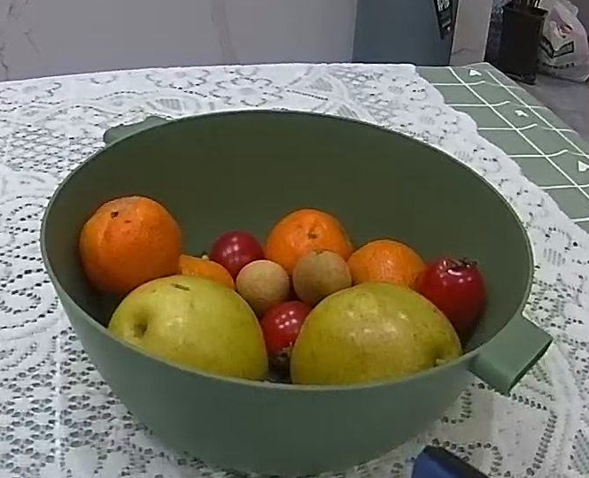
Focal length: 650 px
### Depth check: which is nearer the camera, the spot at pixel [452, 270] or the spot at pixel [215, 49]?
spot at pixel [452, 270]

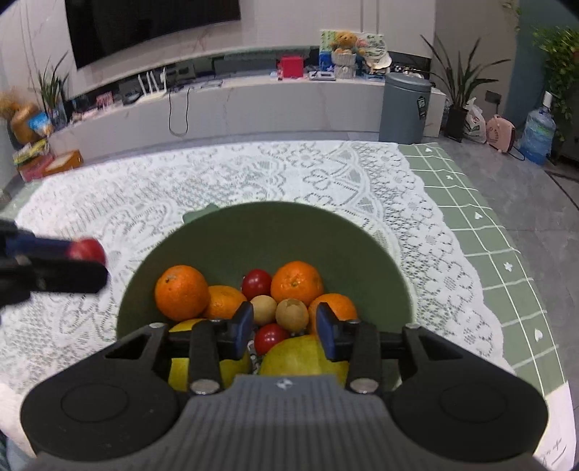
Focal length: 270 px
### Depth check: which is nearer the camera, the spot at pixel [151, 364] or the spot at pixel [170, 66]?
spot at pixel [151, 364]

